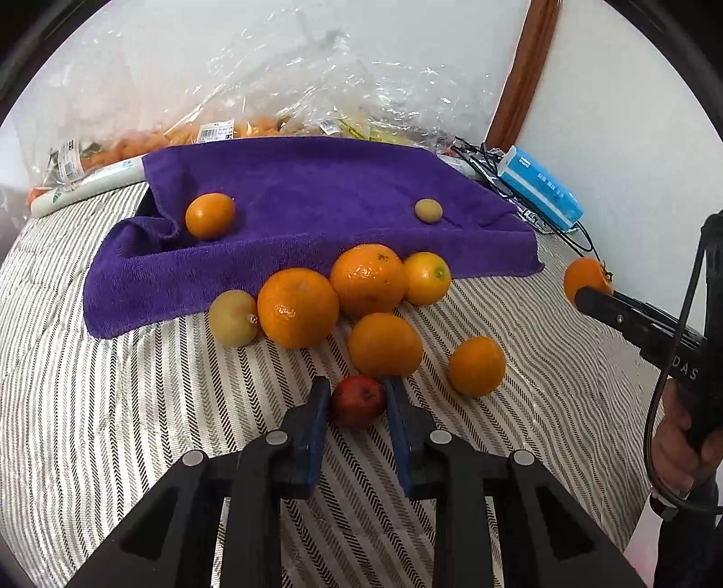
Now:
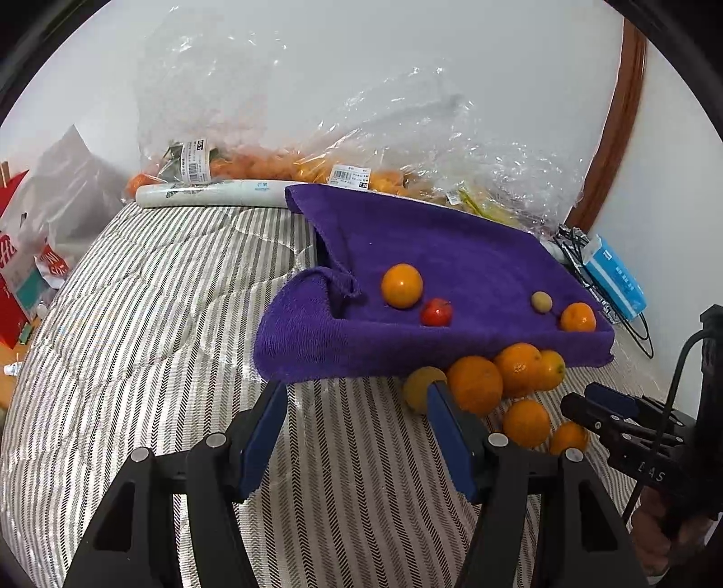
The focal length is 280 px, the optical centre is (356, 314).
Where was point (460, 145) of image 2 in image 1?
[337, 77]
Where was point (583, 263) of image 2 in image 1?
[498, 175]
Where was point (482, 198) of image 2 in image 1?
[362, 122]
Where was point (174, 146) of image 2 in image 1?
[53, 153]
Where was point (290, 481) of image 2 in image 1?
[109, 433]
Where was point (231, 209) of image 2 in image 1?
[105, 195]
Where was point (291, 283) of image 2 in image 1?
[106, 240]
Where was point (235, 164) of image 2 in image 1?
[110, 152]
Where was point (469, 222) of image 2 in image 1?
[341, 146]
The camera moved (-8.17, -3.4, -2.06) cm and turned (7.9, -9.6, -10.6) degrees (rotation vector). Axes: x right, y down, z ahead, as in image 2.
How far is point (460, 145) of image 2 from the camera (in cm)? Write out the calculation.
Same point in image 1: (337, 77)
Lens distortion: too large to triangulate
Depth by eye ≈ 36.6 cm
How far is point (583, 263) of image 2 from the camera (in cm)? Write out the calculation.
Same point in image 1: (498, 175)
Lens distortion: too large to triangulate
Depth by eye ≈ 36.7 cm
